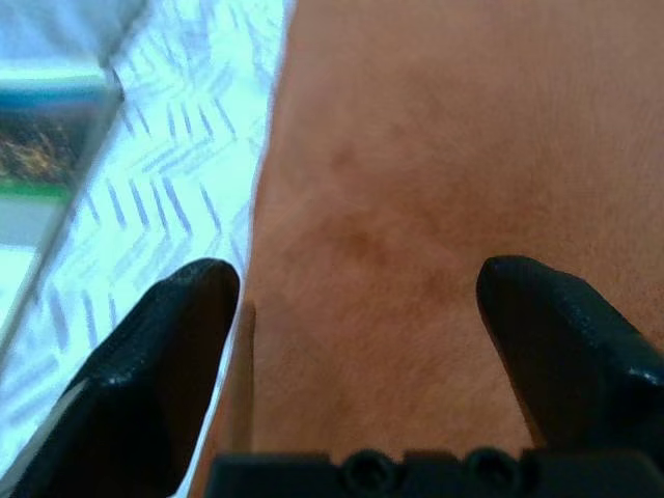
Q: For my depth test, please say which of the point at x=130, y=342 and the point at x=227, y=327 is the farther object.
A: the point at x=227, y=327
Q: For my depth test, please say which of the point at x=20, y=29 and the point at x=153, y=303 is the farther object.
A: the point at x=20, y=29
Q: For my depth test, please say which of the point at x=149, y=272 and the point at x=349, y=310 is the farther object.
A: the point at x=149, y=272
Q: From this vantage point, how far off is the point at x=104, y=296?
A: approximately 209 millimeters
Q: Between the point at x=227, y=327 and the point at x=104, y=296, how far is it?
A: approximately 141 millimeters
